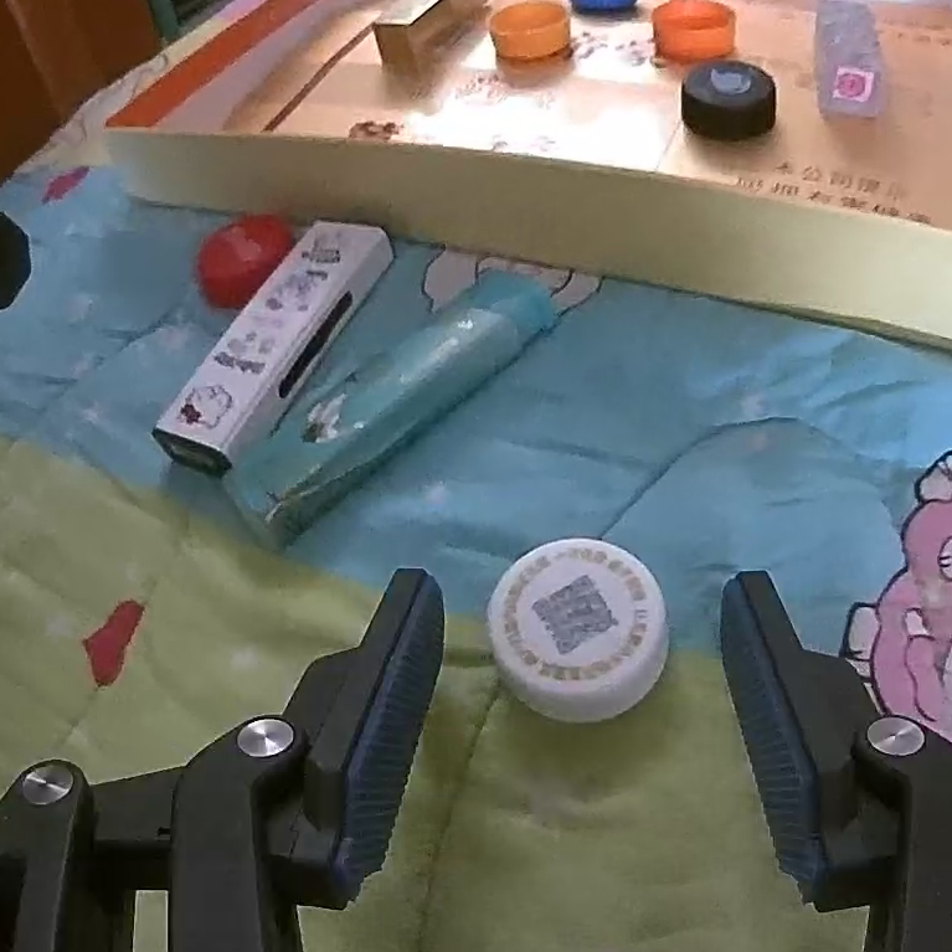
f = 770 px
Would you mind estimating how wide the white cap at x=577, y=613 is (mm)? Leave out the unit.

29

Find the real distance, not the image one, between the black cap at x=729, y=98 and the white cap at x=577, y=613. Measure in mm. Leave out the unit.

162

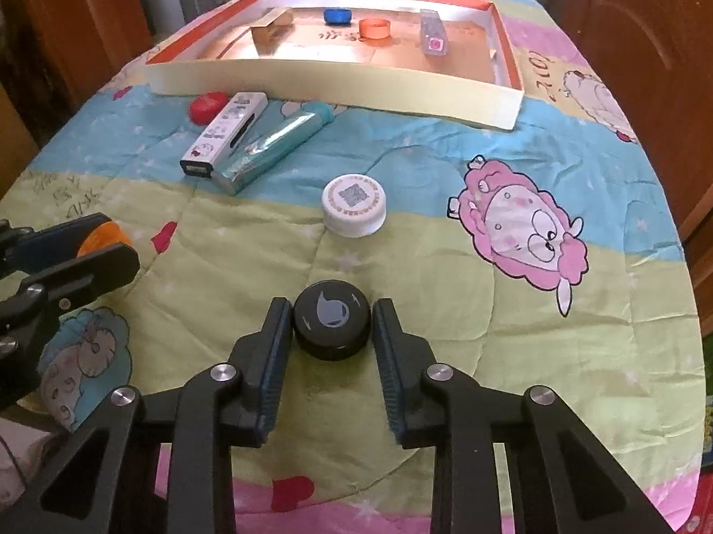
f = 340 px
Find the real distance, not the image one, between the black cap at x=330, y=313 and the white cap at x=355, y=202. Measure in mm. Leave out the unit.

54

